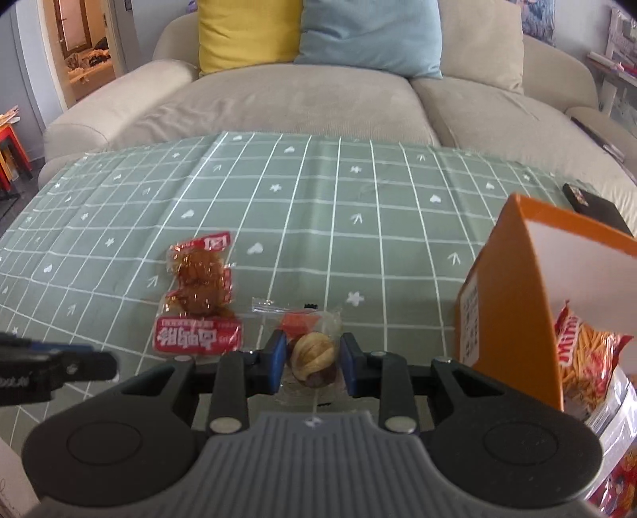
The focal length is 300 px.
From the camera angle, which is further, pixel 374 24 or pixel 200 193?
pixel 374 24

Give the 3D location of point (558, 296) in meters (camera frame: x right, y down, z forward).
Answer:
(0.207, 0.023, 0.189)

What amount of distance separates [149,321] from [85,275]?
0.412 ft

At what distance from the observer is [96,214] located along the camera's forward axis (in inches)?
13.31

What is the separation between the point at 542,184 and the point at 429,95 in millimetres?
380

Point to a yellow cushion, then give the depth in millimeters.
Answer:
(247, 35), 747 millimeters

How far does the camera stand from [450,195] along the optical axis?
33.6cm

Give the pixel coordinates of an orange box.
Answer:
(514, 314)

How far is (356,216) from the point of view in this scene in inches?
12.23

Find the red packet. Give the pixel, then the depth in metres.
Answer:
[199, 303], 0.220 metres

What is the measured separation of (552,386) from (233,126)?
1.861 feet

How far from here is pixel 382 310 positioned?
0.772 ft

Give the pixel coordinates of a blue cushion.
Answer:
(370, 35)

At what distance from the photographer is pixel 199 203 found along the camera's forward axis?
0.335 m

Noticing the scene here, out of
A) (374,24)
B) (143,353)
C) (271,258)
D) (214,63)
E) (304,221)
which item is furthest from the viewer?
(214,63)

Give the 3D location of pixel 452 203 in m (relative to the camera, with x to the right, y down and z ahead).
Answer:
(0.165, -0.079, 0.325)

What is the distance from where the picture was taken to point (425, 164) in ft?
1.253

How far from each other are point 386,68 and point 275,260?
759 millimetres

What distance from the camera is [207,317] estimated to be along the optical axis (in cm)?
21.9

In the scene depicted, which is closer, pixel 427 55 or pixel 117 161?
pixel 117 161

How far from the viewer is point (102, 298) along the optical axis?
24.5 cm

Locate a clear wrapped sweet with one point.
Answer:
(313,354)

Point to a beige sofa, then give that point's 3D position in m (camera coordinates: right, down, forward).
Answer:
(302,99), at (-0.025, -0.347, 0.542)
